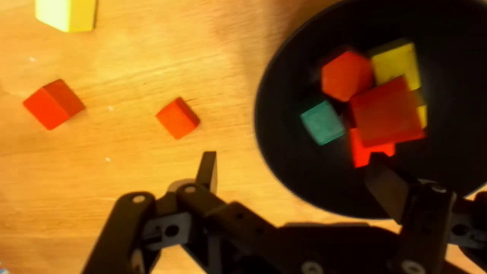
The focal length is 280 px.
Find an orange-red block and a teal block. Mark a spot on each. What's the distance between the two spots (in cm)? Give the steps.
Orange-red block: at (346, 75), depth ~ 21.1 cm
Teal block: at (322, 122), depth ~ 22.5 cm
Offset in the image plane ~ 3.7 cm
Depth offset = 22.5 - 21.1 = 1.4 cm
Distance = sqrt(offset in the image plane**2 + depth offset**2) = sqrt(3.7**2 + 1.4**2) = 4.0 cm
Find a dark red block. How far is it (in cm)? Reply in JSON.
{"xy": [385, 112], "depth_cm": 19.1}
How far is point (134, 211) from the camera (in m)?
0.098
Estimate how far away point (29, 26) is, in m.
0.268
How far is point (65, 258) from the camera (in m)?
0.482
